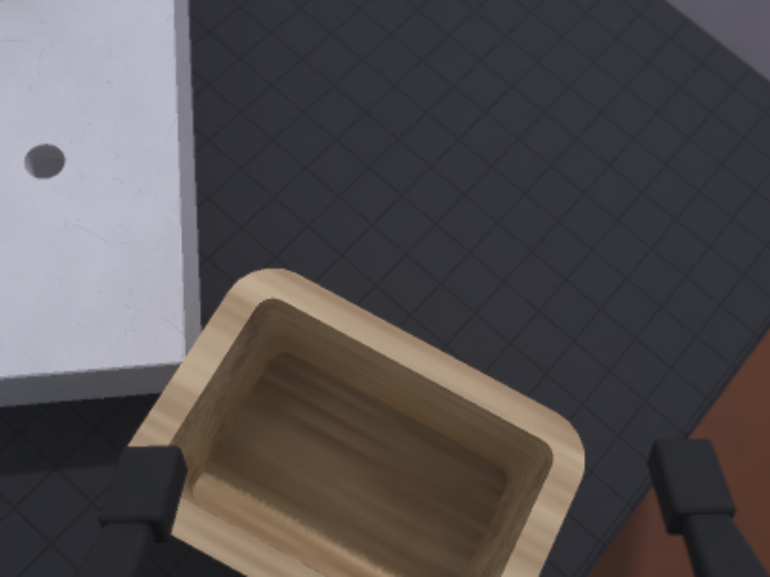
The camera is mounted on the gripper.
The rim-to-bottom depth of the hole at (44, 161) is 0.9 centimeters.
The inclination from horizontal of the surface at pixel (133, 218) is 0°.
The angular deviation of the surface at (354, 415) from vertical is 90°.
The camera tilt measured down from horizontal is 70°.
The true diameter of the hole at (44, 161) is 1.0 centimeters.
